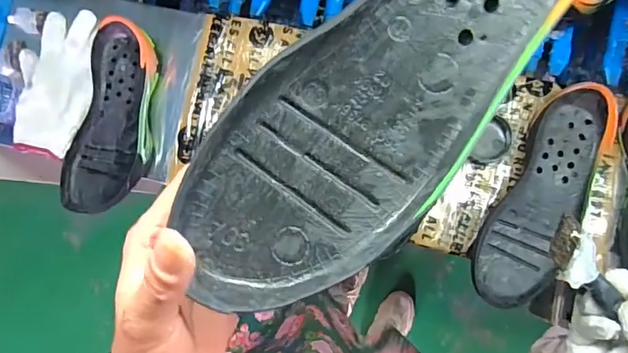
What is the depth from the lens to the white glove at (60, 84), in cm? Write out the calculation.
Edge pixels: (61, 14), (49, 155)
Physical size parallel to the image plane: about 18.9 cm
Apparent size = sqrt((61 - 49)^2 + (155 - 14)^2) = 142 px
Focal length: about 470 px
Distance from the camera = focal length * physical size / apparent size = 470 * 18.9 / 142 = 62.6 cm
